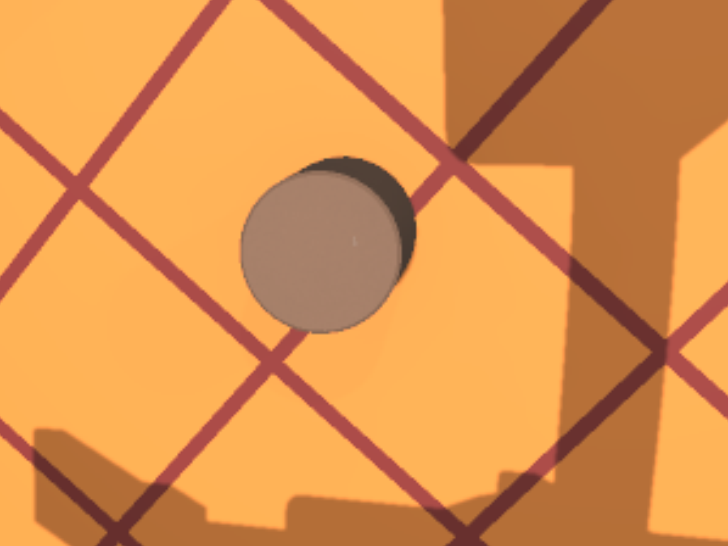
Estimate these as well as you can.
Is the camera more than 10 centimeters away from the spot at column 18, row 10? Reply YES or NO.
Answer:
YES
Can you measure the spot at column 597, row 191 to the cylinder at column 327, row 244? Measure in centimetres.
Answer:
Approx. 4.7 centimeters
Find the depth of the cylinder at column 327, row 244. Measure in centimetres.
Answer:
Approx. 18.5 centimeters
Give me the range from the camera to the spot at column 597, row 191. Measure in centimetres.
Answer:
Approx. 20.4 centimeters
Give me the depth of the spot at column 47, row 59. Measure in centimetres.
Answer:
Approx. 21.2 centimeters
How much distance separates the camera from the spot at column 622, row 98? Measure in centimetres.
Answer:
Approx. 20.1 centimeters
